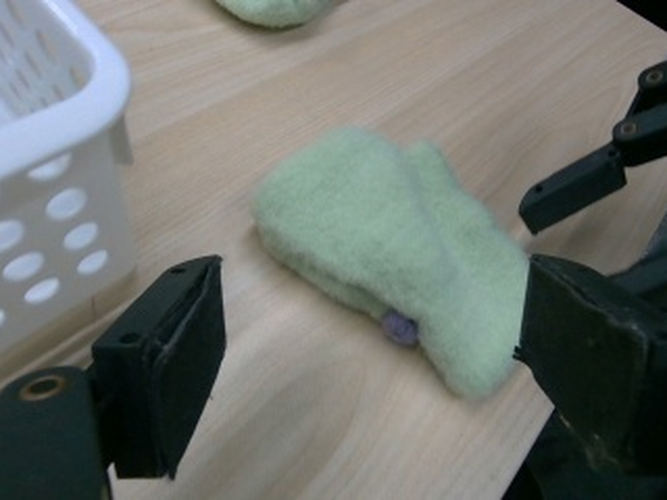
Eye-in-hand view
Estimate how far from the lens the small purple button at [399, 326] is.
That's 157 mm.

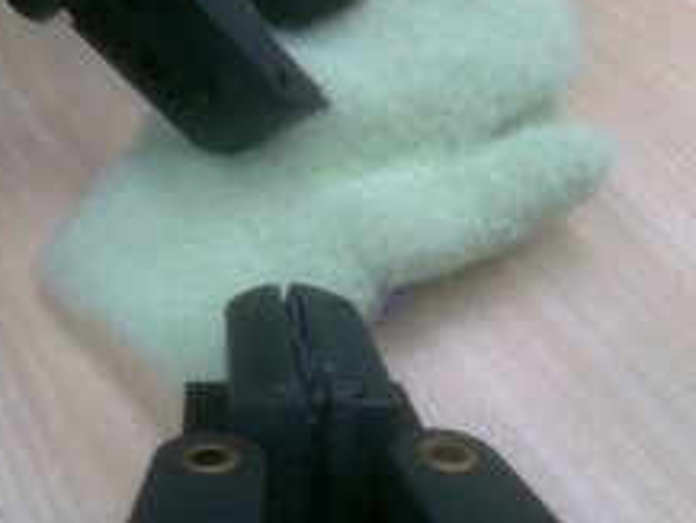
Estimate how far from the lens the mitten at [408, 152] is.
That's 136 mm.

